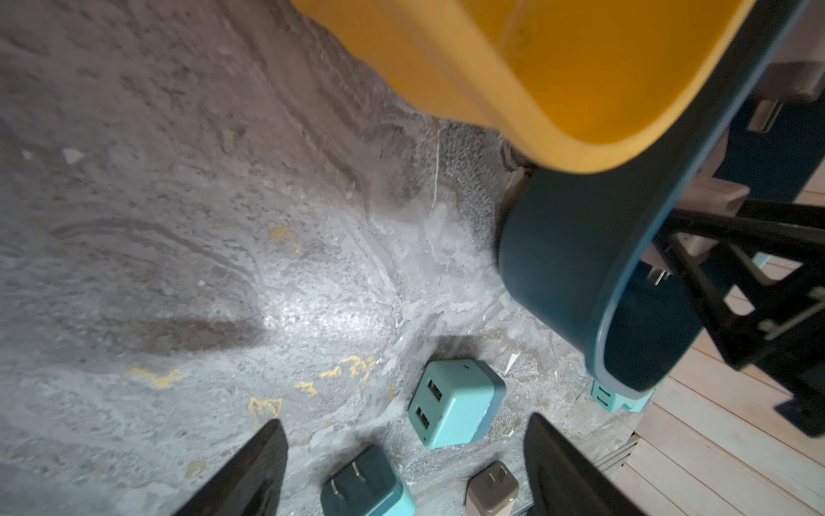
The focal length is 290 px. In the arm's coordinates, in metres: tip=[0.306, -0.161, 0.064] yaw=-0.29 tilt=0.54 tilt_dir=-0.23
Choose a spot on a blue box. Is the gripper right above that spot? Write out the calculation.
Blue box: at (459, 393)
Where the gripper would land: (351, 339)
Offset right in the picture ≈ 0.047 m
Offset up in the picture ≈ -0.035 m
Picture right, in the arm's axes = (cos(yaw), sin(yaw)) = (cos(-0.29), sin(-0.29)) = (0.958, -0.286)
Picture up, in the arm's axes = (-sin(yaw), cos(yaw)) = (0.286, 0.958)
Move = offset right × picture right + offset up × picture up = 0.047 × (0.958, -0.286) + (-0.035) × (0.286, 0.958) = (0.035, -0.047) m
Target = tip + move = (0.306, -0.161) + (0.035, -0.047) = (0.341, -0.208) m
Distance to move = √(0.035² + (-0.047)²) = 0.059 m
Lined up (within 0.02 m)? 0.059 ≥ 0.02, so no
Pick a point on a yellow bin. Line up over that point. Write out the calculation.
Yellow bin: at (580, 76)
Where the gripper would land: (351, 339)
Offset right in the picture ≈ 0.068 m
Offset up in the picture ≈ 0.098 m
Picture right, in the arm's axes = (cos(yaw), sin(yaw)) = (cos(-0.29), sin(-0.29)) = (0.958, -0.286)
Picture up, in the arm's axes = (-sin(yaw), cos(yaw)) = (0.286, 0.958)
Move = offset right × picture right + offset up × picture up = 0.068 × (0.958, -0.286) + 0.098 × (0.286, 0.958) = (0.093, 0.074) m
Target = tip + move = (0.306, -0.161) + (0.093, 0.074) = (0.399, -0.087) m
Distance to move = √(0.093² + 0.074²) = 0.119 m
Lined up before moving (within 0.02 m)? 0.119 ≥ 0.02, so no
